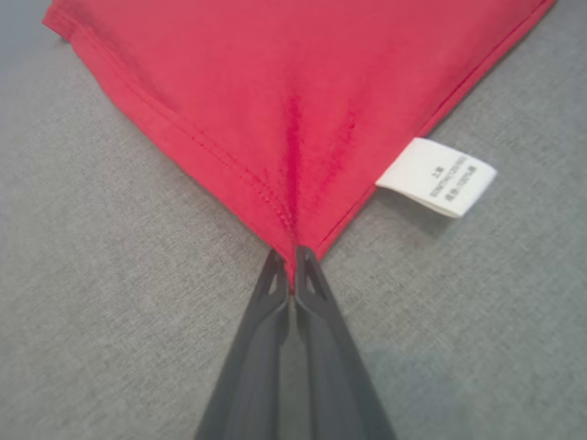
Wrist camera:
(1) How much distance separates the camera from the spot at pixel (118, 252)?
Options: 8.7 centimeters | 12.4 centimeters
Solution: 12.4 centimeters
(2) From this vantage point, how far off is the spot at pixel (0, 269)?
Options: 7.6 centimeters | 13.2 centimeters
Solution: 13.2 centimeters
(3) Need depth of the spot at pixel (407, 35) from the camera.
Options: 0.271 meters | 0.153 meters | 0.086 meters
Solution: 0.153 meters
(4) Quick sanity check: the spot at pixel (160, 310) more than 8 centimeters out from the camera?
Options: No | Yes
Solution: Yes
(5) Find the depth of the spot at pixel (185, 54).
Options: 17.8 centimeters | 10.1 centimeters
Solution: 17.8 centimeters
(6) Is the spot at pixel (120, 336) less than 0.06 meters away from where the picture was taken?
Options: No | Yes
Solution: No
